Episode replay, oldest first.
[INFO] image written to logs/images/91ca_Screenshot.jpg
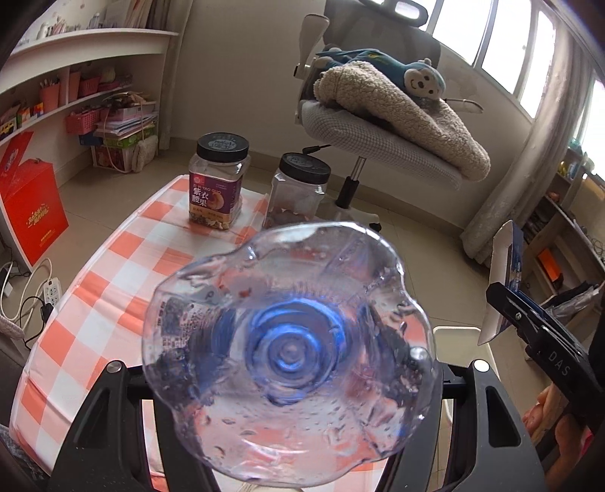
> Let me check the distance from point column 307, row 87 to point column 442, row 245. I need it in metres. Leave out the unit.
1.166
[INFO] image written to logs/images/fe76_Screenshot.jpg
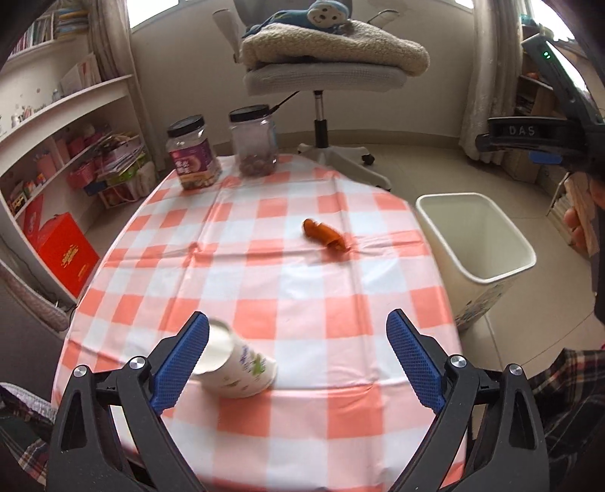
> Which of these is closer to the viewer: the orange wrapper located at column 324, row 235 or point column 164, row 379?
point column 164, row 379
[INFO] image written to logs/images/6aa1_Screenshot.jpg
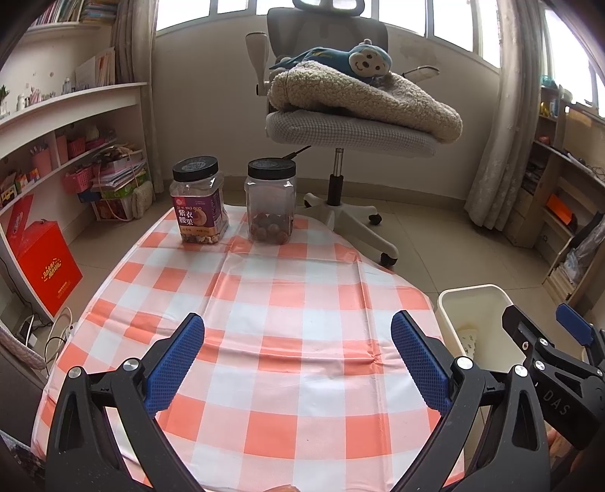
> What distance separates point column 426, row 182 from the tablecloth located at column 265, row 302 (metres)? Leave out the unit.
1.345
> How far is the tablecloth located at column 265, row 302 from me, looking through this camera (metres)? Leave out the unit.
0.358
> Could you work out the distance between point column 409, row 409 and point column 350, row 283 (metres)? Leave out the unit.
0.233
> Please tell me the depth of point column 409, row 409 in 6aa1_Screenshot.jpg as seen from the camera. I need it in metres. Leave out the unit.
0.217
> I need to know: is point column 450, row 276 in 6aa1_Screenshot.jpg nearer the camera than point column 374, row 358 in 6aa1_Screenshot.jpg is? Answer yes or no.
no
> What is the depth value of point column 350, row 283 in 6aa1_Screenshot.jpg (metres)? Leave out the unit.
0.395
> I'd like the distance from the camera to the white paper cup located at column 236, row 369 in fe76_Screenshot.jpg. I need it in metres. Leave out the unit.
0.165
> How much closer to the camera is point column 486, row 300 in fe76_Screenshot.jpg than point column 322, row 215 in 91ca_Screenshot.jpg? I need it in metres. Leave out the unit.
0.531
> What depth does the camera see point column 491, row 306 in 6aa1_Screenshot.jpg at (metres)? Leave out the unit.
0.394
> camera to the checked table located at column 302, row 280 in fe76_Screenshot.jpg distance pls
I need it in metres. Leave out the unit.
0.304
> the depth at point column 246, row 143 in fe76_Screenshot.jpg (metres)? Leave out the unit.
0.466
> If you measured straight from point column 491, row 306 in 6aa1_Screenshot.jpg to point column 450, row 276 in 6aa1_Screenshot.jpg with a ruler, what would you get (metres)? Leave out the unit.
0.457
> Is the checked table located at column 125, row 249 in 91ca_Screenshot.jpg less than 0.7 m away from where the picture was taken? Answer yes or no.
yes
